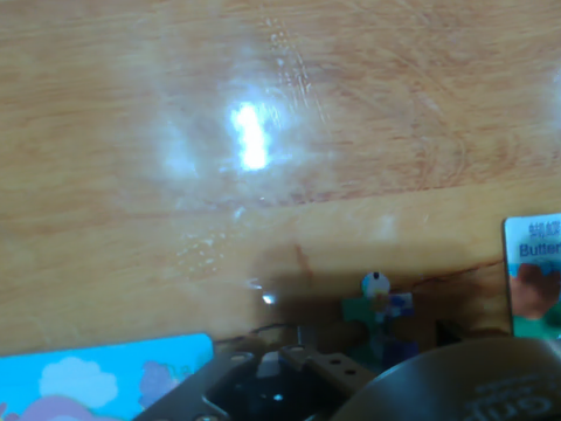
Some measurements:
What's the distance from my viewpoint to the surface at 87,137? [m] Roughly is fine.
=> 0.23 meters
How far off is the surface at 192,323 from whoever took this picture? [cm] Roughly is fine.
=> 23 centimeters
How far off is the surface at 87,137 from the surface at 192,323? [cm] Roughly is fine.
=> 9 centimeters
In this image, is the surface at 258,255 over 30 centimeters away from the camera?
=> nope
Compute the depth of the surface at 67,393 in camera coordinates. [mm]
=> 225 millimeters
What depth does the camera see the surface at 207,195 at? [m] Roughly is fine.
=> 0.23 meters
